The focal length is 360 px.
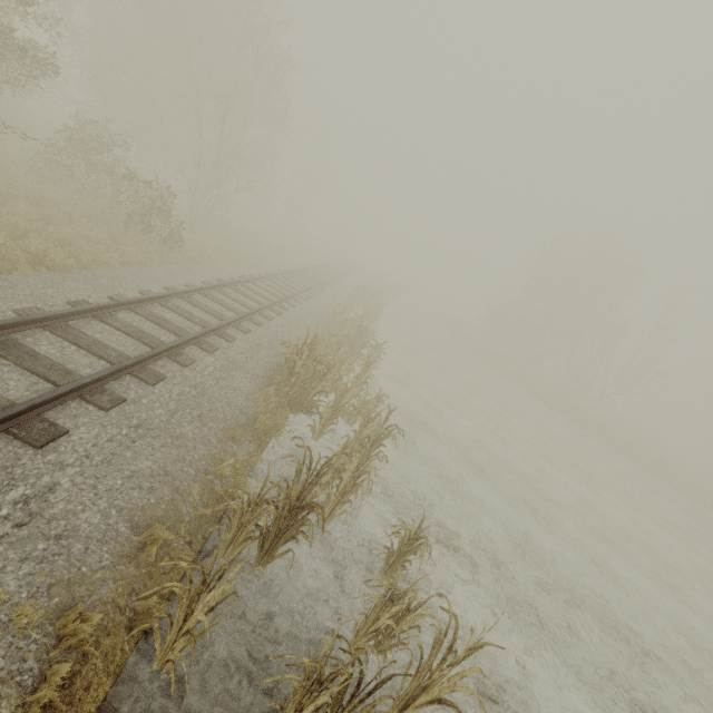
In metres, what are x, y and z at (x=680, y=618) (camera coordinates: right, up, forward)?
(9.26, -7.51, 10.20)

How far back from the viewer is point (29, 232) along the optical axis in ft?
31.1

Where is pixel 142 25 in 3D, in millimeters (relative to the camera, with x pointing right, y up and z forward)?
(-12680, 19596, 21078)

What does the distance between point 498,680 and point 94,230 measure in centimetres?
1553

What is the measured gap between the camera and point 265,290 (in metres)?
14.4

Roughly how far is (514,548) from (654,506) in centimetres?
1728

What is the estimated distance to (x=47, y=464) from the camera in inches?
155

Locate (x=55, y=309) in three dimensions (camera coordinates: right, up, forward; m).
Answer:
(-5.41, 0.85, 6.40)

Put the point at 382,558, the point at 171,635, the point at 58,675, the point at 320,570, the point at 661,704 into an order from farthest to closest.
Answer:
the point at 661,704
the point at 382,558
the point at 320,570
the point at 171,635
the point at 58,675

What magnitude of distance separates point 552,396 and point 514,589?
28918mm

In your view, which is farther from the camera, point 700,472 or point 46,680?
point 700,472

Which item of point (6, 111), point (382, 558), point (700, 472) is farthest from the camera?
point (700, 472)

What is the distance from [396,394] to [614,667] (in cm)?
939

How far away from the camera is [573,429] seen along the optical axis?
27.7 meters

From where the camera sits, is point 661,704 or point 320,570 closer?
point 320,570

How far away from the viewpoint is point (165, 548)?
13.7ft

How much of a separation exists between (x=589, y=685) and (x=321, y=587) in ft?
17.5

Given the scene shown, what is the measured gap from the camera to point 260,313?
11570 mm

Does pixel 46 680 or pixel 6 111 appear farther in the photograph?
pixel 6 111

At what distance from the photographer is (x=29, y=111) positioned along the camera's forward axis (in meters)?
24.6

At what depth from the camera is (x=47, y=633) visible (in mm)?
2941

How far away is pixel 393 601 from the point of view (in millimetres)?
4230
